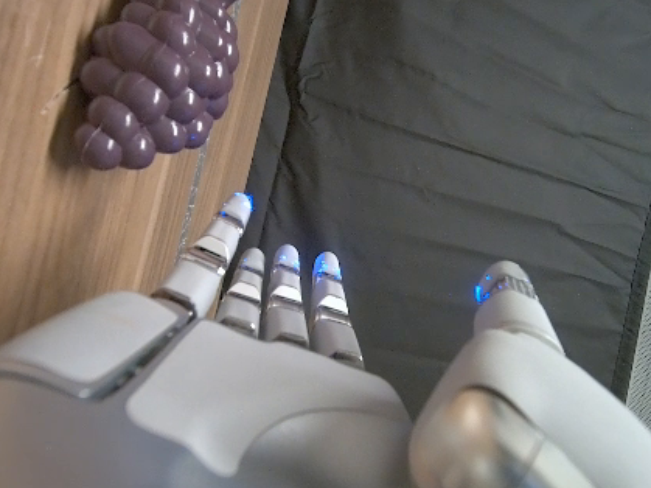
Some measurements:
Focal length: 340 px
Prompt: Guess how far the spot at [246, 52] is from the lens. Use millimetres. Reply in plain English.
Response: It's roughly 437 mm from the lens.

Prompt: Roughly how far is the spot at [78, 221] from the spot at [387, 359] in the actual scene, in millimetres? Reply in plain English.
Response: About 562 mm.

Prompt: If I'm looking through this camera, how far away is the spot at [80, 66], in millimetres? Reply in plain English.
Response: Approximately 164 mm.

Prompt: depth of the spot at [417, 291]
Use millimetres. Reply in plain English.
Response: About 652 mm from the camera.

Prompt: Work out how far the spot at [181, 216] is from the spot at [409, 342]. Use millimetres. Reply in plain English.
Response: Just about 475 mm.

